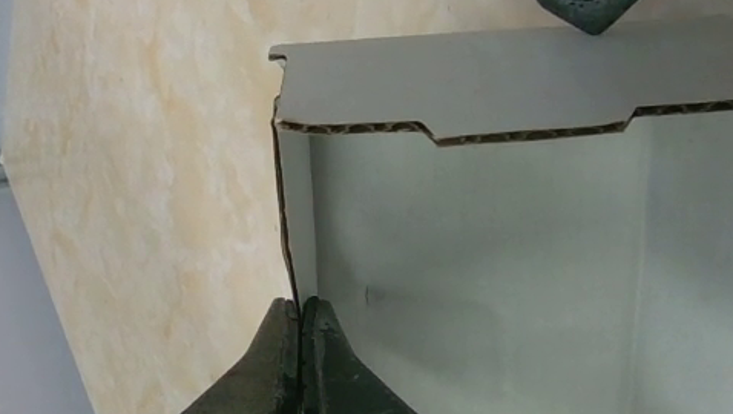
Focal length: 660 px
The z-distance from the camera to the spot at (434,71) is 0.128 m.
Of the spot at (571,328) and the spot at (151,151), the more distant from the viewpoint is the spot at (151,151).
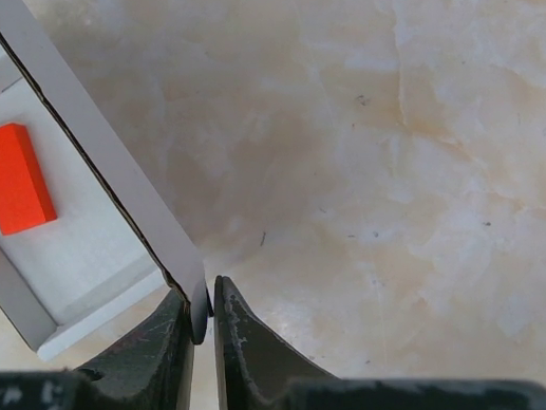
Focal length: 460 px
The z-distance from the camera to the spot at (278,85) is 0.227 m.
